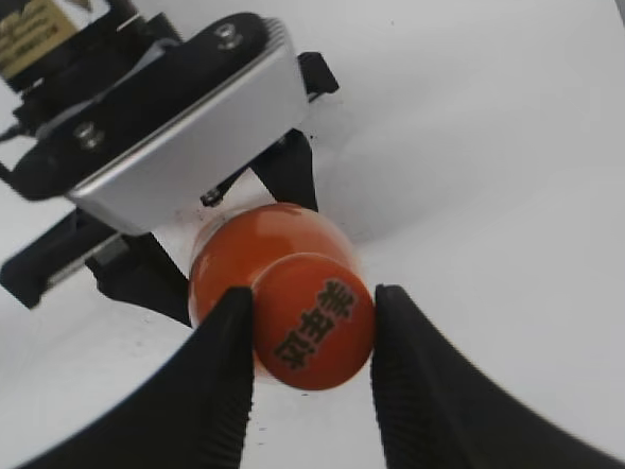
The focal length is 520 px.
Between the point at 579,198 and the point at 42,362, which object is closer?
the point at 42,362

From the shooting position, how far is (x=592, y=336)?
40.4 cm

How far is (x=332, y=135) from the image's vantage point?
35.6 centimetres

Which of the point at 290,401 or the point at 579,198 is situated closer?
the point at 290,401

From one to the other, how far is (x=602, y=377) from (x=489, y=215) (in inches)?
6.28

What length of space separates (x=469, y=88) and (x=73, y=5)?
280 mm

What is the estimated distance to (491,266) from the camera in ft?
1.26

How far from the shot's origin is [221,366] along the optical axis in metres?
0.09

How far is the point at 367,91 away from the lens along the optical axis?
1.178 feet

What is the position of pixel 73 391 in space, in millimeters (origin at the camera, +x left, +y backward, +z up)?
(149, -333, -98)

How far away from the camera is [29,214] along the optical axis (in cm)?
32.4

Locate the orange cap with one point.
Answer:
(315,319)

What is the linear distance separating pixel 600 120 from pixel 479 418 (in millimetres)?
395

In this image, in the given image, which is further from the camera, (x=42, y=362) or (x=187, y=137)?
(x=42, y=362)

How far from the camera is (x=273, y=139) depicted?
5.98 inches

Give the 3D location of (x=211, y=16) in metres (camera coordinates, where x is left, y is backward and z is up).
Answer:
(0.065, -0.337, 0.141)

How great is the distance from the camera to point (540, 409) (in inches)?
15.75

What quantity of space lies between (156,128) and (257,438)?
0.28m
